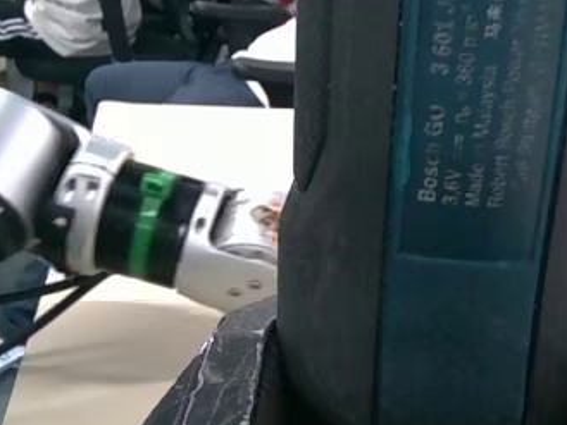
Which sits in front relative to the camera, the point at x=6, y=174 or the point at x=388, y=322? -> Weighing the point at x=6, y=174 against the point at x=388, y=322 for camera distance, the nearer is the point at x=388, y=322.
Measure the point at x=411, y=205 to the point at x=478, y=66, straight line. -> As the crow flies, the point at x=411, y=205 to the point at x=478, y=66 is 1.4 cm.
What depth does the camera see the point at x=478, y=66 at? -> Relative to the camera, the point at x=478, y=66 sits at a depth of 5.8 cm.
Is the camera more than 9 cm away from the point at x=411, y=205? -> Nope.
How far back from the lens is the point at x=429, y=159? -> The point at x=429, y=159 lies at roughly 6.0 cm from the camera.
